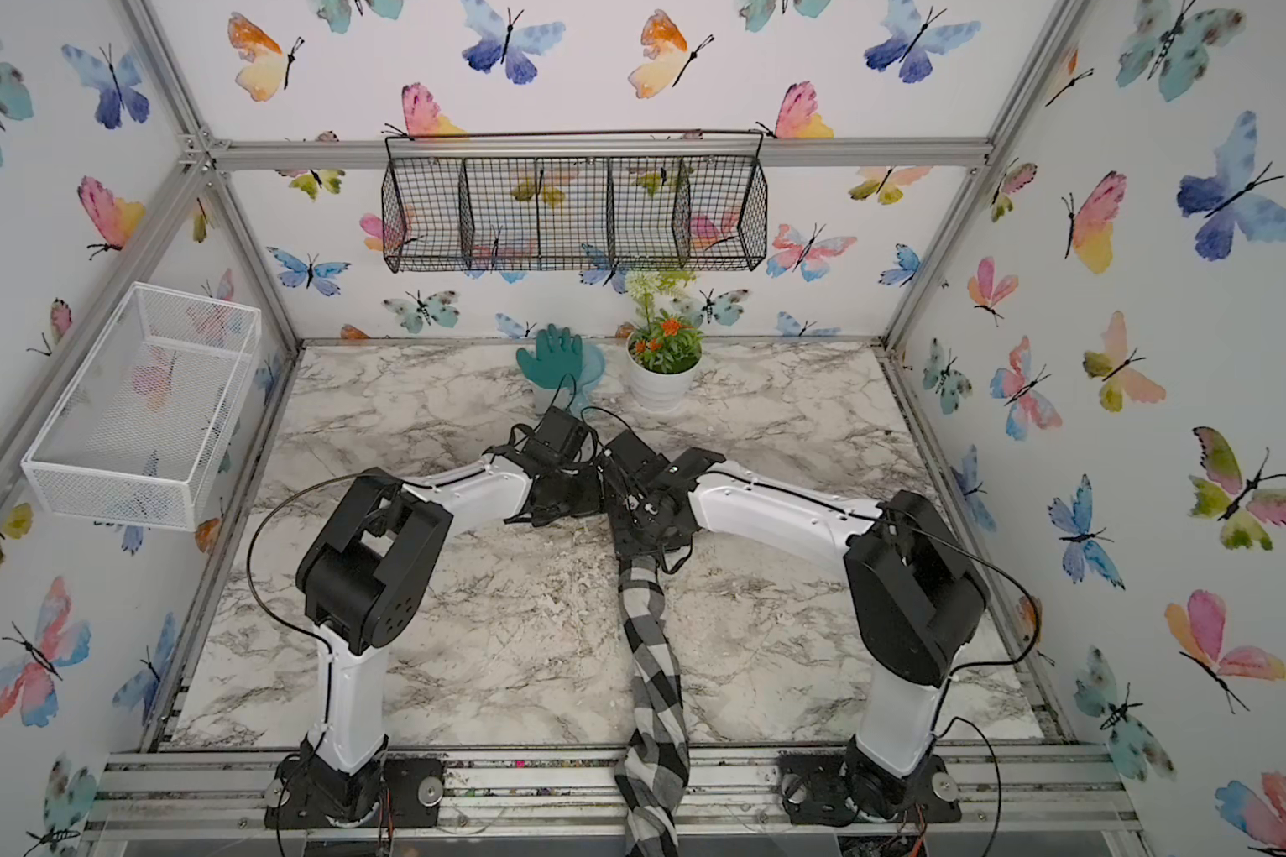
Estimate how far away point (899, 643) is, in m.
0.493
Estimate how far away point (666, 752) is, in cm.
73.3
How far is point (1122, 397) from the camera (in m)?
0.756
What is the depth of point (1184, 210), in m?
0.676
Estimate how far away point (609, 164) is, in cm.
94.5
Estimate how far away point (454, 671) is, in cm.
84.8
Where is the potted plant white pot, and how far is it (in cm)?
(663, 357), 102.5 cm
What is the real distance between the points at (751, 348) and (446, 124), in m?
0.684
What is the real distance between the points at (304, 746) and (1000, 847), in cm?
77.1
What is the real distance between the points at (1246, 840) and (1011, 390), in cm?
55.5
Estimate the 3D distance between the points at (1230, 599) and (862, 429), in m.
0.515
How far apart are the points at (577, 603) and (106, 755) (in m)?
0.615
